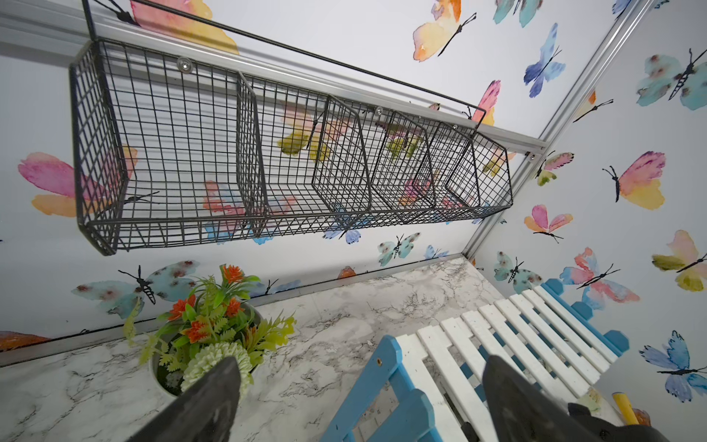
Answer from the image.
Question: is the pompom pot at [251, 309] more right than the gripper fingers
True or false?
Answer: False.

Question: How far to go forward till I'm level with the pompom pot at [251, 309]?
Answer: 202 mm along the approach axis.

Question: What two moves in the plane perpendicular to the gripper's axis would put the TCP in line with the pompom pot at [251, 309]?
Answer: Move 150 mm to the left and 172 mm down.

